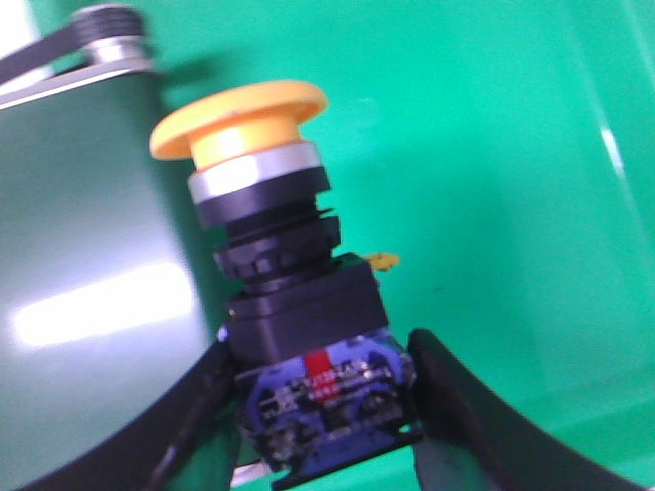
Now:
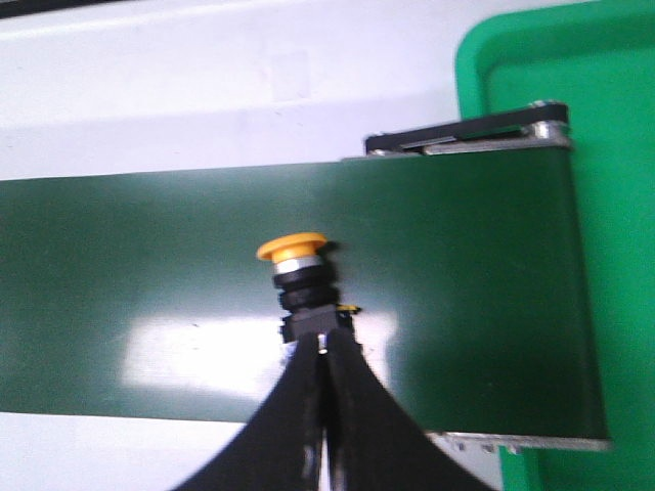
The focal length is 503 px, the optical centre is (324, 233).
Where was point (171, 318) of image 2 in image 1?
out of view
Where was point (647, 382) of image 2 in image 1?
hidden
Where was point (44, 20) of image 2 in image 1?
out of view
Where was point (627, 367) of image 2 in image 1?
hidden
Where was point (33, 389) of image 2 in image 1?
out of view
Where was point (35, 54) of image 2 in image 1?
out of view
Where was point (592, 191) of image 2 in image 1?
hidden
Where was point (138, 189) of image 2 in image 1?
out of view
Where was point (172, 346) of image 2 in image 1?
out of view
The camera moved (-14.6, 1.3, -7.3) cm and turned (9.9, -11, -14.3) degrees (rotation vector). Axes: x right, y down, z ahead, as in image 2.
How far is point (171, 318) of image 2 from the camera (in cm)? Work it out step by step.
Same point in image 1: out of view, so can't triangulate
Depth by eye ≈ 29.2 cm
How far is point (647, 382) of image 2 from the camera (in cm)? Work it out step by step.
Same point in image 1: hidden, so can't triangulate
Depth by eye ≈ 30.2 cm
